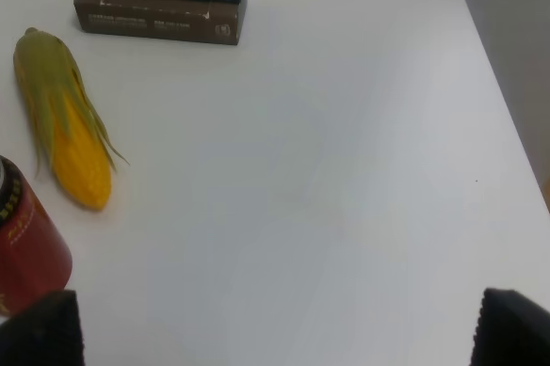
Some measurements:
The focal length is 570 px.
how far do I still have to push forward to be even with the corn @ (70, 131)
A rough figure will do. Spell it out. three hundred eight millimetres
Estimate the left/right move needed to align the gripper with the corn @ (70, 131). A rough figure will do. Spell it out. one hundred forty-eight millimetres to the left
The red can @ (19, 262) closer than 320 millimetres to the fingertips? True or false? true
